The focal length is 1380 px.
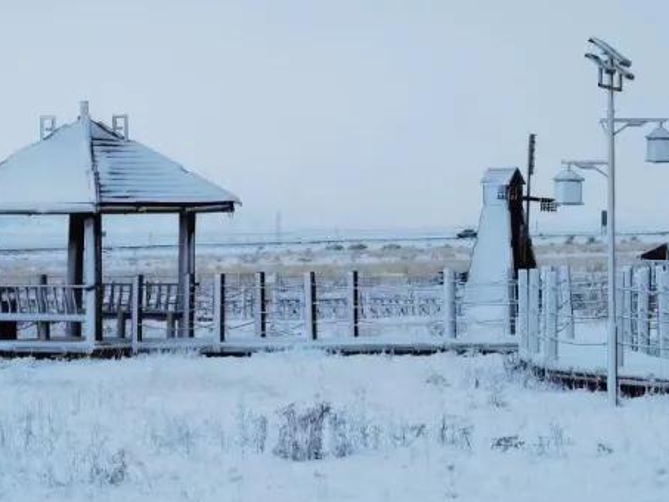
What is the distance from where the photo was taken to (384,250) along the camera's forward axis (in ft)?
244

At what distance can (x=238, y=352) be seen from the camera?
73.0 ft

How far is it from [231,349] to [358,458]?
11.1 metres

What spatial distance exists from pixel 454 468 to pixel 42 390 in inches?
326

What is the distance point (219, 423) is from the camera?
13391 millimetres

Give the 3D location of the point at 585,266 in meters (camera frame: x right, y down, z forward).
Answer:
(9.87, 0.59, 55.09)

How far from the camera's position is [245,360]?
2064cm

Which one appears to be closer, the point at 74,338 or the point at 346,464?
the point at 346,464

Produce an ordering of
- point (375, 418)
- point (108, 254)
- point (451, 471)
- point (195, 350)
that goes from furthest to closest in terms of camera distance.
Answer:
point (108, 254) > point (195, 350) > point (375, 418) > point (451, 471)

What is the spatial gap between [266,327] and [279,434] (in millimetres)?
11759

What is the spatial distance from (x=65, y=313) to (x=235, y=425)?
30.7 ft

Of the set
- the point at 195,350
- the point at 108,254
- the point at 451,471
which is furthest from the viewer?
the point at 108,254

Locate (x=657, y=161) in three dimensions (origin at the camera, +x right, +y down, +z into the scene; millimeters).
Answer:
(3296, -915, 14212)

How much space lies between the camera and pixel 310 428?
11909 millimetres

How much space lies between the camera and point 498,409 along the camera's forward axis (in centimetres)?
1454

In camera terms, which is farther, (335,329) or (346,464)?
(335,329)

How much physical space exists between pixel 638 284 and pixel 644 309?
74 centimetres

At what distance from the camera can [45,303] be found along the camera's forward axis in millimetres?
22528

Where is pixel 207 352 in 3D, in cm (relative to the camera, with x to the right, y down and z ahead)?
(-204, 162, 2234)

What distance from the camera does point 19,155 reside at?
23.0 m

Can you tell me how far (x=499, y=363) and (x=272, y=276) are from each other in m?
29.0

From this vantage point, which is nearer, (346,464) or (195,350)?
(346,464)

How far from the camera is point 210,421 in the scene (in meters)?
13.5
